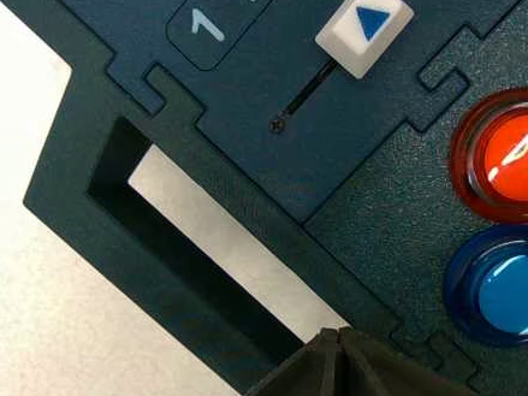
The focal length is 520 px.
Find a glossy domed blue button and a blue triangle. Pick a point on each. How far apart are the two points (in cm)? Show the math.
Glossy domed blue button: pixel (506, 276), depth ≈ 13.1 cm
Blue triangle: pixel (372, 17), depth ≈ 11.1 cm
Offset across the image ≈ 6.7 cm
Depth offset = 13.1 − 11.1 = 2.0 cm
Straight-line distance = √(offset across the image² + depth offset²) = √(6.7² + 2.0²) = 7.0 cm
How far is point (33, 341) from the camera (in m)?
0.245
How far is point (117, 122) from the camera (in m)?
0.135
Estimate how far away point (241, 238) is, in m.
0.230
